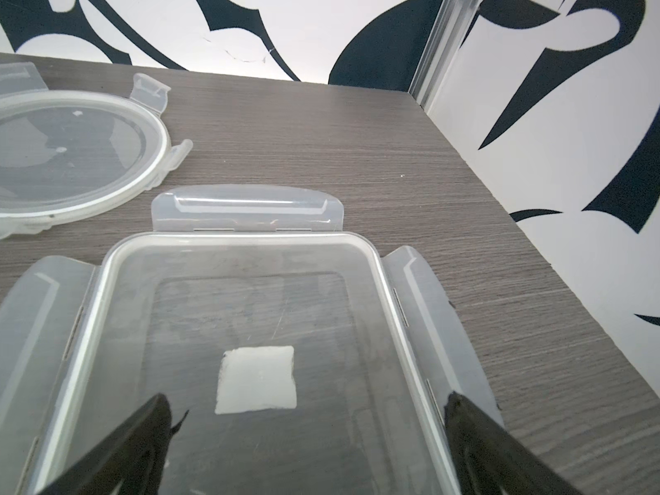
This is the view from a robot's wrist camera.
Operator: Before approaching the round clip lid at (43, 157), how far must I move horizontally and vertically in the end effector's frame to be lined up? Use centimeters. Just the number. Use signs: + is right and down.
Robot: (-21.1, -5.3)
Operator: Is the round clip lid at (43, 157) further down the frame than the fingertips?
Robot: no
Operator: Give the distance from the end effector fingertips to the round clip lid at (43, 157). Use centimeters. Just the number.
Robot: 26.5
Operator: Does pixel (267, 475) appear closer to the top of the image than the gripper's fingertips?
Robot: no
